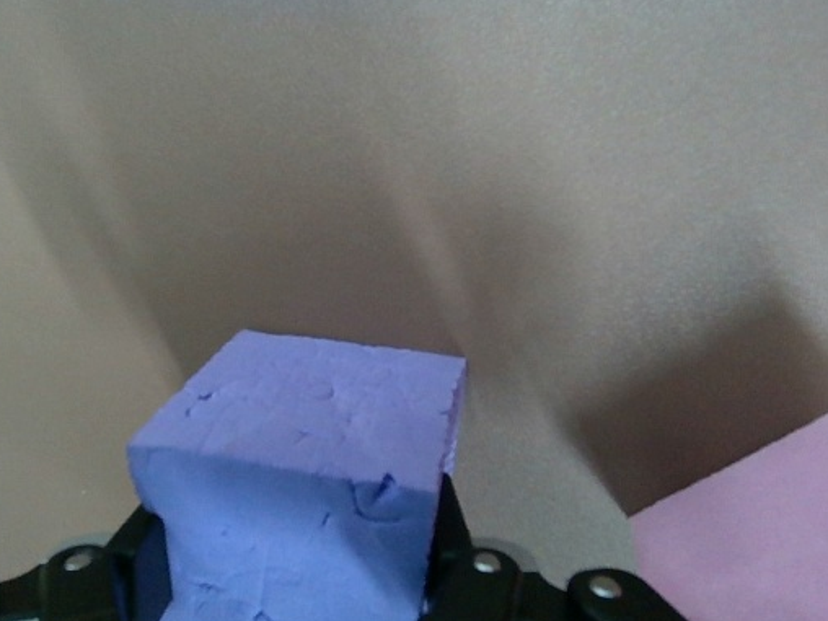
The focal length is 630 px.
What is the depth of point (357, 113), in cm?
15.2
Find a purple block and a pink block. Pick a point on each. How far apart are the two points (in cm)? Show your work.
Purple block: pixel (295, 460), depth ≈ 12.0 cm
Pink block: pixel (752, 550), depth ≈ 12.4 cm
Offset across the image ≈ 9.2 cm
Depth offset = 12.4 − 12.0 = 0.4 cm
Total distance = √(offset across the image² + depth offset²) = √(9.2² + 0.4²) = 9.2 cm
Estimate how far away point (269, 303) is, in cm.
17.5
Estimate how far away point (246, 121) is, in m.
0.16
